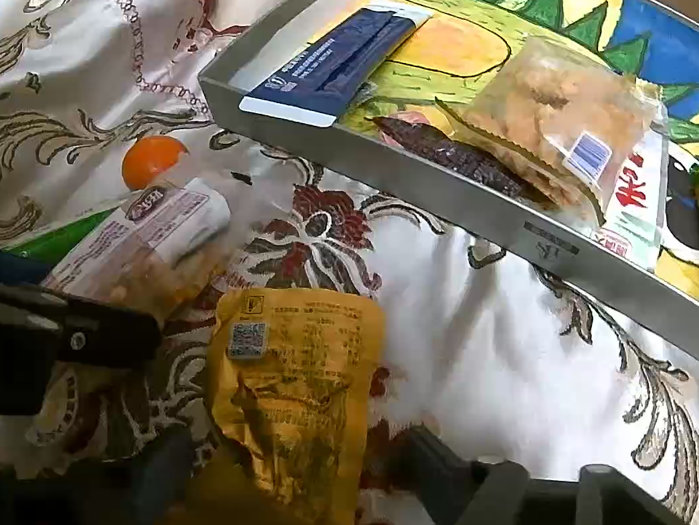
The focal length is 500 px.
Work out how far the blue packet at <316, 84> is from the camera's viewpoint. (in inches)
8.4in
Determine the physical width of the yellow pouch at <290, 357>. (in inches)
2.0in
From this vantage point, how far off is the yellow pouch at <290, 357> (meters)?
0.163m
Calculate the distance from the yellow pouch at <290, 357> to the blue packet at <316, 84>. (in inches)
5.2in
